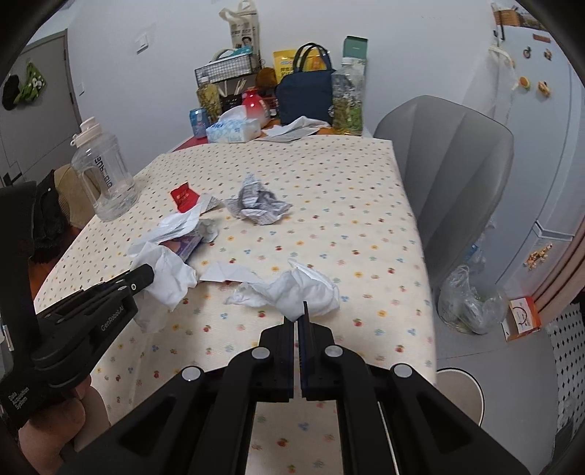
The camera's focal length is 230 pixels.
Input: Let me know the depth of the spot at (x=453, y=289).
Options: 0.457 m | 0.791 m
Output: 0.791 m
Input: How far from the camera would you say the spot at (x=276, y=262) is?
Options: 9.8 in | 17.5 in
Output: 9.8 in
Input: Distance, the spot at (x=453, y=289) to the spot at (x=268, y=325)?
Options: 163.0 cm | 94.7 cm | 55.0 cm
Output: 94.7 cm
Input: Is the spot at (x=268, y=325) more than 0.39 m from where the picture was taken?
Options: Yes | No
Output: No
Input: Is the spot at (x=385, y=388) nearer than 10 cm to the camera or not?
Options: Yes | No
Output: Yes
